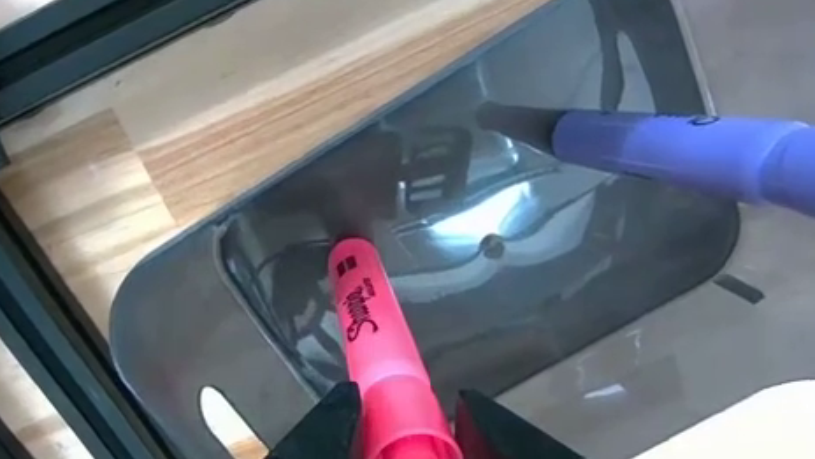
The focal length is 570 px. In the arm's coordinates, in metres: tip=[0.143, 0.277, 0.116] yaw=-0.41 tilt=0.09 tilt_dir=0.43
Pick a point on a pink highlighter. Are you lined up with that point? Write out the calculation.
Pink highlighter: pixel (413, 454)
Going straight down, the gripper lands at: (417, 412)
Gap right in the picture ≈ -0.002 m
Gap up in the picture ≈ -0.002 m
Picture right, in the arm's axes = (cos(yaw), sin(yaw)) = (cos(-0.41), sin(-0.41)) = (0.917, -0.399)
Picture up, in the arm's axes = (-sin(yaw), cos(yaw)) = (0.399, 0.917)
Move = gap right · picture right + gap up · picture up = -0.002 · (0.917, -0.399) + (-0.002) · (0.399, 0.917) = (-0.003, -0.001) m
Goal = tip + move = (0.143, 0.277) + (-0.003, -0.001) = (0.140, 0.276) m
Distance to move = √((-0.003)² + (-0.001)²) = 0.003 m
Lined up (within 0.02 m)? 0.003 < 0.02, so yes
